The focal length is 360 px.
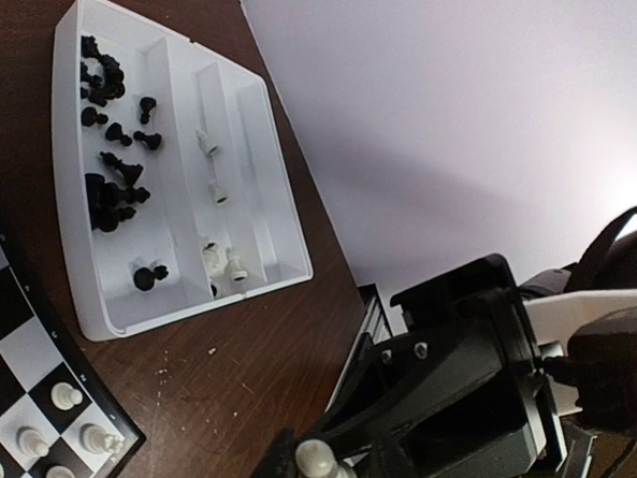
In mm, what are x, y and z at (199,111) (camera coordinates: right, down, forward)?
(-133, -143, 373)

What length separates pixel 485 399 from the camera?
11.6cm

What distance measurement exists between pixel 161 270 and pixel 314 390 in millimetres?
265

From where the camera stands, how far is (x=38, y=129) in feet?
0.655

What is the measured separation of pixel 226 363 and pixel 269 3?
61.6 cm

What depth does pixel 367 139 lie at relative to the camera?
60.6 cm

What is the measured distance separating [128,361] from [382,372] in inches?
7.43

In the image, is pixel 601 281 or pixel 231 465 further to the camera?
pixel 231 465

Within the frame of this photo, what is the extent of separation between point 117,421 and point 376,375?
0.171m

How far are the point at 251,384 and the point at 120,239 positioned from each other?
0.190 m

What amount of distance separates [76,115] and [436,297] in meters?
0.240

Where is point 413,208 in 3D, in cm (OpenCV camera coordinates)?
(16.6, -5.4, 62.0)

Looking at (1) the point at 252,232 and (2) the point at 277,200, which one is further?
(2) the point at 277,200

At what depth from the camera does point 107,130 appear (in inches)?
9.91

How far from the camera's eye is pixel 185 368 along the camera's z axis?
0.893 ft

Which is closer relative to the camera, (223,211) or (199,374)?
(199,374)

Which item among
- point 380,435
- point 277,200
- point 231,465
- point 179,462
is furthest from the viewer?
point 277,200

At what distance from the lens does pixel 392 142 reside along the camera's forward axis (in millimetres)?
594

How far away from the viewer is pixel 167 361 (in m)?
0.259

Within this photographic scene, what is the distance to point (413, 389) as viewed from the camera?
10.3cm

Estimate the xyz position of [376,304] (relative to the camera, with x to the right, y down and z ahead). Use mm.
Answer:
(115, 130, 704)

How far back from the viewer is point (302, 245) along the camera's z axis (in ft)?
1.398

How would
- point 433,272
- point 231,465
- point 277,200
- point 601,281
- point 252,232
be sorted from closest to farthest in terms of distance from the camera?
point 601,281 → point 231,465 → point 252,232 → point 277,200 → point 433,272
